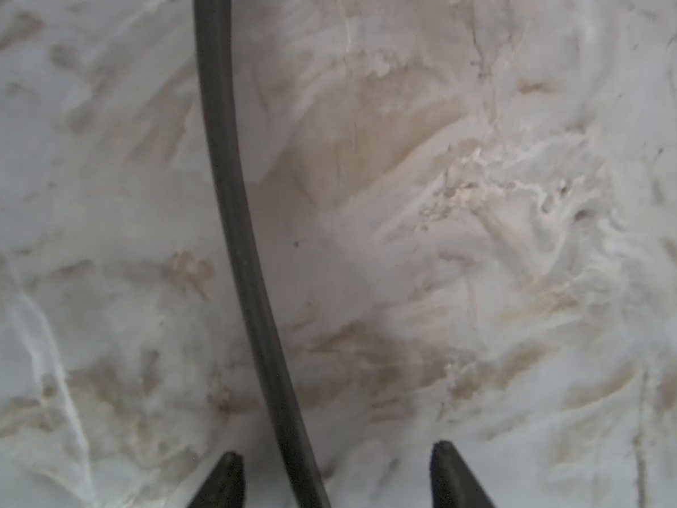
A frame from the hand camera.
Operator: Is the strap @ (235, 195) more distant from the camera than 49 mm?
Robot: Yes
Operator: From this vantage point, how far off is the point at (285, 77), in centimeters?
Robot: It's about 10.3 cm away.
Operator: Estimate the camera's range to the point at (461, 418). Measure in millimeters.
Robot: Maybe 108 mm.
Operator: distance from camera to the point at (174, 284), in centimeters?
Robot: The camera is 9.6 cm from the point at (174, 284).
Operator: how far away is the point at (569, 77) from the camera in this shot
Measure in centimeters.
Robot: 11.8 cm, roughly.
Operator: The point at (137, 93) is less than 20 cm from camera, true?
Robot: Yes
